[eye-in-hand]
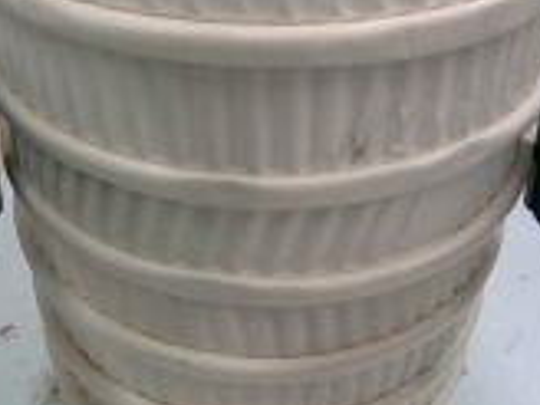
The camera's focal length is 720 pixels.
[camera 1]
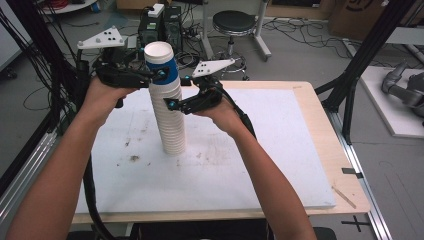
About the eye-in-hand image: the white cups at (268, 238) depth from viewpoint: 7.9 centimeters.
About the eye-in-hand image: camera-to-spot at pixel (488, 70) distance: 7.3 centimeters.
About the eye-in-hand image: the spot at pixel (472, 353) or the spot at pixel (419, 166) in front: The spot at pixel (419, 166).
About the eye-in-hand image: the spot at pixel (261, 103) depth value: 6.7 centimeters.
